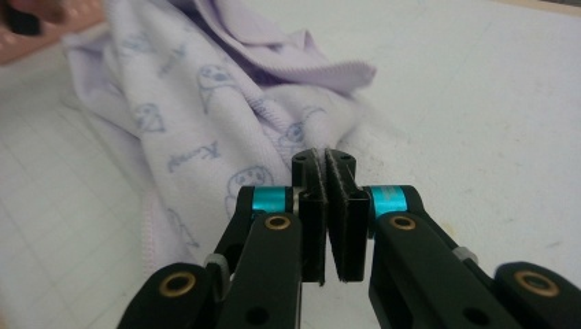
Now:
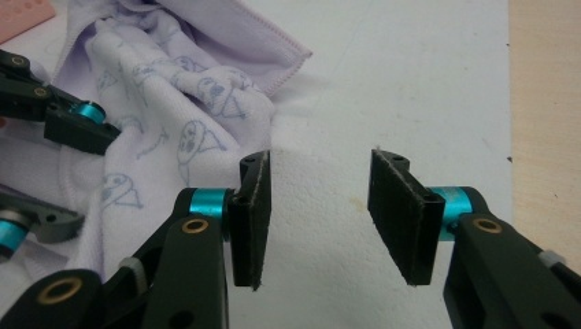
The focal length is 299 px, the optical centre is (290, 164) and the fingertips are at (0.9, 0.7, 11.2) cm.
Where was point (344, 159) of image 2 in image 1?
[440, 185]
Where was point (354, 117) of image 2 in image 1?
[455, 146]
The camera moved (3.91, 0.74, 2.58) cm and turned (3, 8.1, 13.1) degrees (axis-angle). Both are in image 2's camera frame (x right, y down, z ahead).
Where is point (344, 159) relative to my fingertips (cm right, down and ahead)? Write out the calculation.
In image 1: (440, 185)
Lens distortion: small
Corrected for the turn = (440, 185) rotated by (-3, -8.1, -13.1) degrees = (393, 171)
Disparity in x = 393 − 344 = 49 px
Pixels from centre = 393 − 290 = 103 px
Depth = (focal length × move right − pixels from centre × move ahead) ÷ disparity = (299 × 3.91 − 103 × 2.58) ÷ 49 = (1169.09 − 265.74) ÷ 49 = 903.35 ÷ 49 = 18.4 cm
Right of the camera = (x − centre x) × depth ÷ focal length = (344 − 290) × 18.4 ÷ 299 = 3.3 cm
Down from the camera = (y − centre y) × depth ÷ focal length = (159 − 164) × 18.4 ÷ 299 = -0.3 cm
From the fingertips = (right, down, depth) − fingertips = (3.3, -0.3, 18.4) − (0.9, 0.7, 11.2) = (2.4, -1.0, 7.2) cm
Is that point where the fingertips would close? no
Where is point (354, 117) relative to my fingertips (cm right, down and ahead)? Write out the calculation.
In image 1: (455, 146)
Lens distortion: small
Corrected for the turn = (455, 146) rotated by (-3, -8.1, -13.1) degrees = (397, 132)
Disparity in x = 397 − 354 = 43 px
Pixels from centre = 397 − 290 = 107 px
Depth = (focal length × move right − pixels from centre × move ahead) ÷ disparity = (299 × 3.91 − 107 × 2.58) ÷ 43 = (1169.09 − 276.06) ÷ 43 = 893.03 ÷ 43 = 20.8 cm
Right of the camera = (x − centre x) × depth ÷ focal length = (354 − 290) × 20.8 ÷ 299 = 4.5 cm
Down from the camera = (y − centre y) × depth ÷ focal length = (117 − 164) × 20.8 ÷ 299 = -3.3 cm
From the fingertips = (right, down, depth) − fingertips = (4.5, -3.3, 20.8) − (0.9, 0.7, 11.2) = (3.6, -4.0, 9.6) cm
Is that point where the fingertips would close? no
